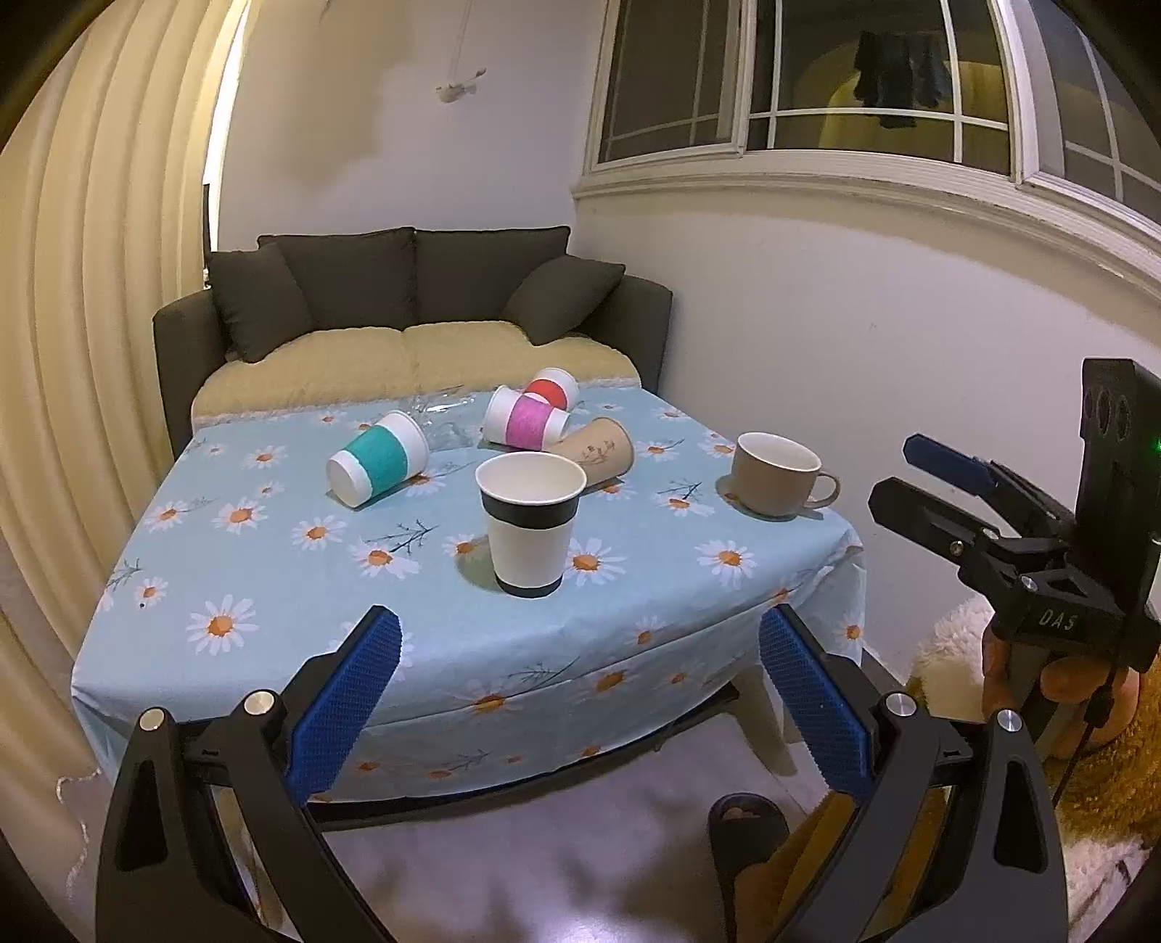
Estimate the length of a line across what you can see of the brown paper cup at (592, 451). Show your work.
Real span ≈ 6.1 cm
Edges: (579, 429), (609, 478)
Apparent span = sqrt((609 - 579)^2 + (478 - 429)^2) = 57 px
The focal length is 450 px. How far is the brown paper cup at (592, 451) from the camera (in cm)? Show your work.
Distance from the camera = focal length * real span / apparent span = 450 * 6.1 / 57 = 48.2 cm
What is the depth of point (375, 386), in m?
0.92
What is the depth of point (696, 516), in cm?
46.0
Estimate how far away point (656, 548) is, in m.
0.40
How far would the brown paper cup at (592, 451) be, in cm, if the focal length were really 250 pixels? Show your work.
Distance from the camera = focal length * real span / apparent span = 250 * 6.1 / 57 = 26.8 cm
